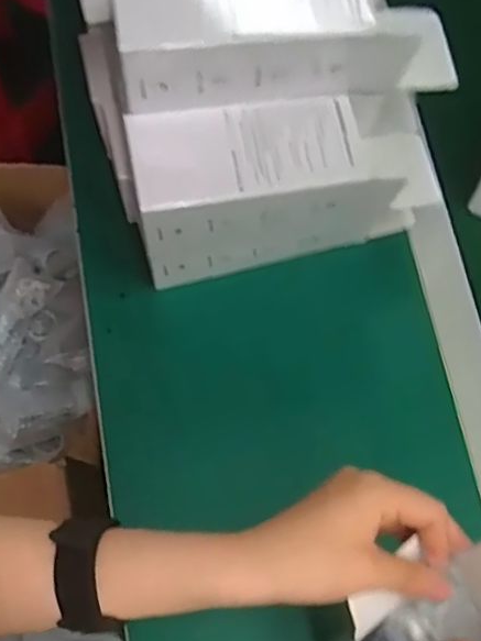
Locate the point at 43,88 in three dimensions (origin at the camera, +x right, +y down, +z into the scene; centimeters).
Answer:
(-37.7, -42.0, 144.1)

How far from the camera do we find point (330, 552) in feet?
1.016

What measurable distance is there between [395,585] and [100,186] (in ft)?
1.619

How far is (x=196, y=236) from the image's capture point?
545 mm

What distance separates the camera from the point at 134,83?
493mm

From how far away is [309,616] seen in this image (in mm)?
496

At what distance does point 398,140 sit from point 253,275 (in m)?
0.160

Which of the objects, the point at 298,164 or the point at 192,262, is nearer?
the point at 298,164

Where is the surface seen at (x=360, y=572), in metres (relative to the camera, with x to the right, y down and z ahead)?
(0.059, 0.122, 0.310)

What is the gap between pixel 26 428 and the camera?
3.586 ft

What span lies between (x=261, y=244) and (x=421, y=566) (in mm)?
333

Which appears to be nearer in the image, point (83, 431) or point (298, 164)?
point (298, 164)

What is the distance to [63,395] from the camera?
1142 millimetres

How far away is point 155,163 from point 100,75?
176 mm

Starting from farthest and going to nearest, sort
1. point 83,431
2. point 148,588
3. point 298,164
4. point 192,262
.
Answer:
point 83,431
point 192,262
point 298,164
point 148,588

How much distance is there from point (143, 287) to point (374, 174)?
225mm

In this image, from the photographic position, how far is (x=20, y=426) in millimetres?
1094

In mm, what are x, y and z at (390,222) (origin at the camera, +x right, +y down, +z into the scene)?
(137, -82, 659)

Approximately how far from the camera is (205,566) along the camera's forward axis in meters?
0.317

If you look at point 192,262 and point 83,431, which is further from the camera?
point 83,431

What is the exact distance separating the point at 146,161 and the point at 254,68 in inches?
3.64

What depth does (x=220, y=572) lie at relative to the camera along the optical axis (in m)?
0.314

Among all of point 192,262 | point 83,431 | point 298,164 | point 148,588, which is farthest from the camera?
point 83,431
